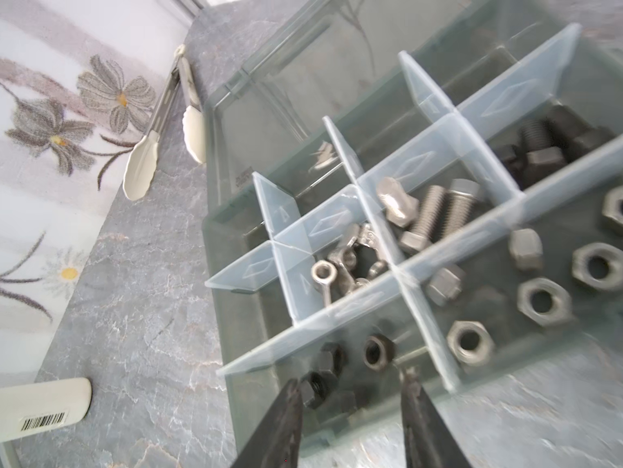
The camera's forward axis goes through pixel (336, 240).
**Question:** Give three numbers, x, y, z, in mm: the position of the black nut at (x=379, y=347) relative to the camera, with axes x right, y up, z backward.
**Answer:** (22, -76, -204)

